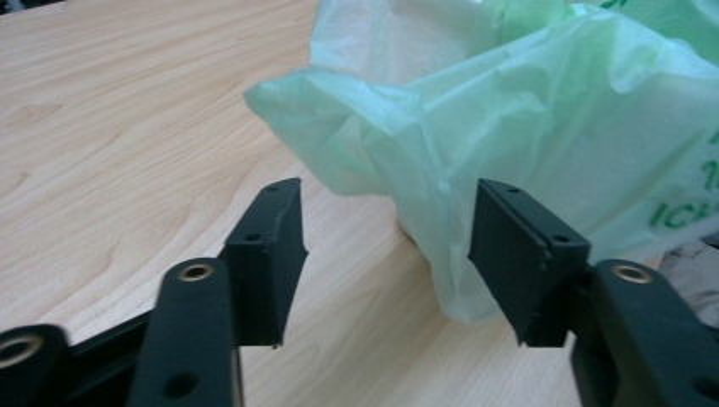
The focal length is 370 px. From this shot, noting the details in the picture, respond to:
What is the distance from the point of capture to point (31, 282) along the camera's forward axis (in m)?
0.206

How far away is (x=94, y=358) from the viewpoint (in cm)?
6.3

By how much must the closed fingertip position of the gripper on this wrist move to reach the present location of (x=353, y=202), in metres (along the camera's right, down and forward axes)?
(-0.014, -0.008, 0.148)

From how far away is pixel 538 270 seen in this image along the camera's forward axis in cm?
7.5

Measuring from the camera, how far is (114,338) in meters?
0.065

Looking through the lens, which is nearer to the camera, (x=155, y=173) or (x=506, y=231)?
(x=506, y=231)

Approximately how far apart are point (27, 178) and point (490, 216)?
303mm

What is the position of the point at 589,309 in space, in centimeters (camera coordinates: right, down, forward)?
(4.4, 2.0, 7.0)

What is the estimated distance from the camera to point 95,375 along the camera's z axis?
6.2 centimetres

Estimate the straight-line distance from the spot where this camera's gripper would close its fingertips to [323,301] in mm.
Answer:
117

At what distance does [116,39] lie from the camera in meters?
0.365

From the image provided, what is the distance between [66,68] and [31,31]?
0.271 ft

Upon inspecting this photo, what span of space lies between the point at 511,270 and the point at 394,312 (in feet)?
0.451

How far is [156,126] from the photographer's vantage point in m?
0.293

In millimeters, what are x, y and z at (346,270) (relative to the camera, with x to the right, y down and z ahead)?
(-8, 41, 228)

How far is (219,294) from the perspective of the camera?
0.066m

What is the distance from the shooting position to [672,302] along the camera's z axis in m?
0.061

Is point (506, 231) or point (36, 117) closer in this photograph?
point (506, 231)

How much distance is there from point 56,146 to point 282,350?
0.231 meters

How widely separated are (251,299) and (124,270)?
0.584 ft

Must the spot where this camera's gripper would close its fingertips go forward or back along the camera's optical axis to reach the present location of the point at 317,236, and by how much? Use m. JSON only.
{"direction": "forward", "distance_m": 0.128}

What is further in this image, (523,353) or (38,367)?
(523,353)

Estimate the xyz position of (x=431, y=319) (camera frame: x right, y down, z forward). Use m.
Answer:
(0.042, 0.067, 0.214)

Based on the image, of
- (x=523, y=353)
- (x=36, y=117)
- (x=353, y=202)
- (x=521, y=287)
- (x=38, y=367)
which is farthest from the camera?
(x=36, y=117)

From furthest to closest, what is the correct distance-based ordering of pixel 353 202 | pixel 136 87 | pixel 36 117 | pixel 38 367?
pixel 136 87 → pixel 36 117 → pixel 353 202 → pixel 38 367

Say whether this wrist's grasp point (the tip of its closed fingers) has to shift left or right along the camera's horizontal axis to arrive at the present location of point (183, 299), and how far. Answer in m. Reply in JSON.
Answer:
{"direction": "left", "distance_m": 0.040}

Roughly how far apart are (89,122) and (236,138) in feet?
0.382
